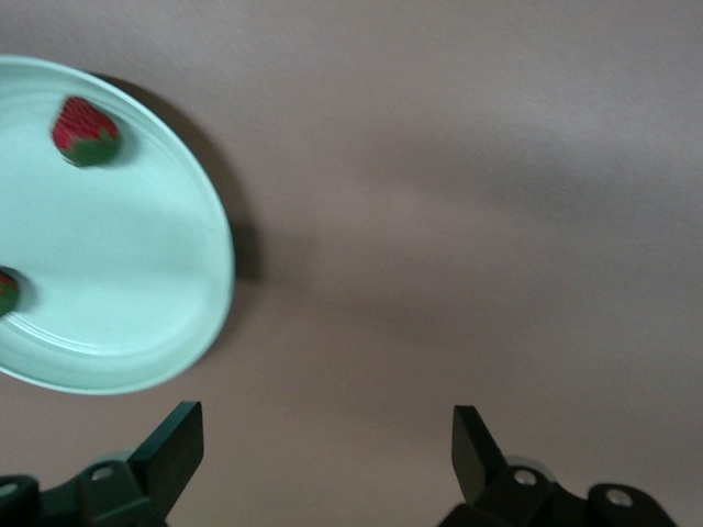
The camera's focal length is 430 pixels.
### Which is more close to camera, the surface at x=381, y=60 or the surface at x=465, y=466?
The surface at x=465, y=466.

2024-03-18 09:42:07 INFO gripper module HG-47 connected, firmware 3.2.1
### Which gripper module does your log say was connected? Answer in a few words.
Module HG-47

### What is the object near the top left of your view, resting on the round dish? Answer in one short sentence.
It is a strawberry.

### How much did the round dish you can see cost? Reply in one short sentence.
I can't tell what it cost from the photo.

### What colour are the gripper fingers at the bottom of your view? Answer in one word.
Black

